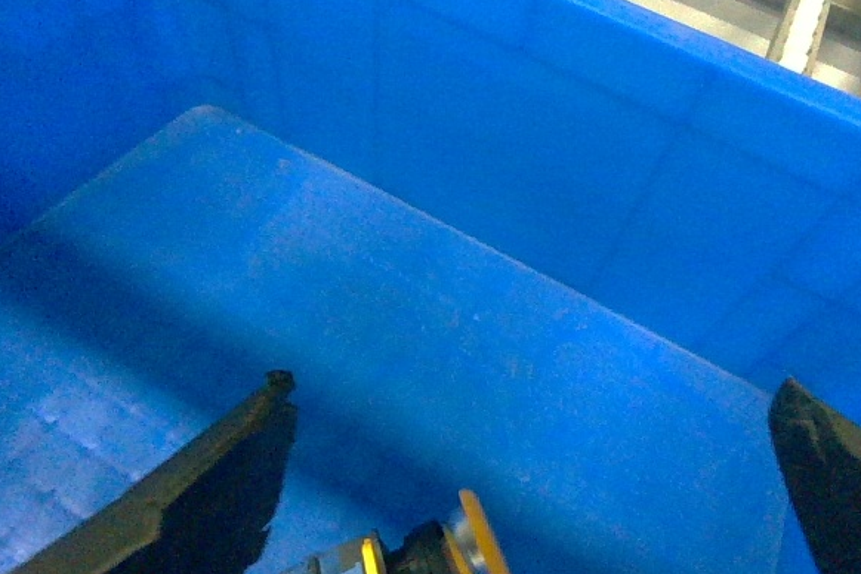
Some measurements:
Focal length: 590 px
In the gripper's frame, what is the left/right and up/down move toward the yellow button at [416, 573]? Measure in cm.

The sideways and vertical offset from the gripper's axis to the yellow button at [416, 573] is 3.1 cm left and 12.5 cm down.

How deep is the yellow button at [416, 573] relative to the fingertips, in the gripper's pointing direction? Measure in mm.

In the gripper's forward direction, the gap from the tips to the yellow button at [416, 573] measures 49 mm.

